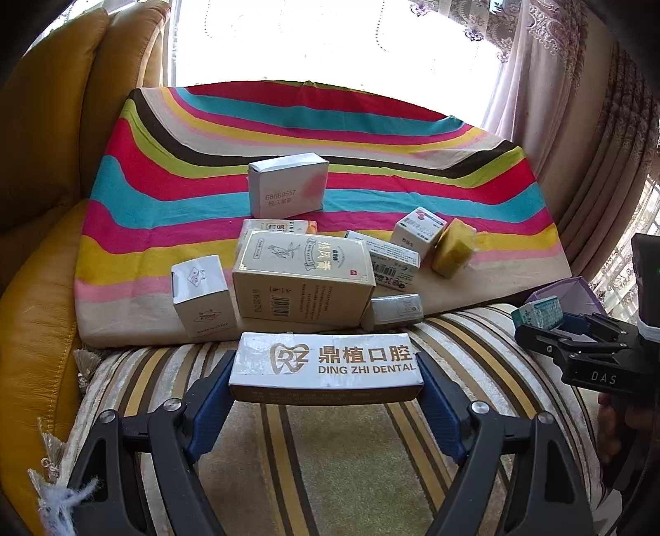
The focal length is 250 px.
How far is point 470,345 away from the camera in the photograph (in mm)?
170

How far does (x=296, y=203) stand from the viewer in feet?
0.929

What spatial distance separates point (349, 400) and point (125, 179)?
354mm

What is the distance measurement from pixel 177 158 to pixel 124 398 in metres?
0.381

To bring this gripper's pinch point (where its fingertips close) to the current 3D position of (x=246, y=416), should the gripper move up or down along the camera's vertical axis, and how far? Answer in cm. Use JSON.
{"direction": "down", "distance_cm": 3.2}

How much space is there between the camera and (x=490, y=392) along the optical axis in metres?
0.124

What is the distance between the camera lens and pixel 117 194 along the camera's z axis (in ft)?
0.715

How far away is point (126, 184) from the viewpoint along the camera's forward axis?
0.771 ft

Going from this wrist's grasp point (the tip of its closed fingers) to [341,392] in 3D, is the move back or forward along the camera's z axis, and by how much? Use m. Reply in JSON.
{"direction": "back", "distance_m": 0.043}

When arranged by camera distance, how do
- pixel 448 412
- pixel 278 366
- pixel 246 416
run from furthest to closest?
pixel 246 416, pixel 278 366, pixel 448 412

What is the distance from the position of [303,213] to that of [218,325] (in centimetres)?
18.2

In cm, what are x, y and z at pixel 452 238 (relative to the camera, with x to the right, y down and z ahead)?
(12.9, -4.7, 23.4)

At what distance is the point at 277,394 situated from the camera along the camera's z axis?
0.089 m

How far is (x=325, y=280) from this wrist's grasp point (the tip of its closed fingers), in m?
0.052

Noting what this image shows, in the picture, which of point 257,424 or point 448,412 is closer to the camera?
point 448,412

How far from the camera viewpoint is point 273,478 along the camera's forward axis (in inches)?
3.40

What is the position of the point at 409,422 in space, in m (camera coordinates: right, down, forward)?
(0.044, 0.072, 0.114)

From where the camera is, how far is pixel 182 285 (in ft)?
0.508

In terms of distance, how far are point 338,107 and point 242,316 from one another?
61.5 centimetres

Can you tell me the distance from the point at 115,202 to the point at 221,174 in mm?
183

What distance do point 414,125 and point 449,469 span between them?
2.620ft

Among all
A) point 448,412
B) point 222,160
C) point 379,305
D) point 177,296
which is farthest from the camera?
point 222,160

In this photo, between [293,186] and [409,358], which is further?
[293,186]

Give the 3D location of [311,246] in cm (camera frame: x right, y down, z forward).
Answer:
(-1.0, -2.8, 18.3)

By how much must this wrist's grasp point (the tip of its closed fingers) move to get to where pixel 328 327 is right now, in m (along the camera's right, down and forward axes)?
(0.002, -0.002, 0.068)

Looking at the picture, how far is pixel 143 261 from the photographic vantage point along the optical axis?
0.706ft

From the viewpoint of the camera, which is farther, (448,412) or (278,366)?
(278,366)
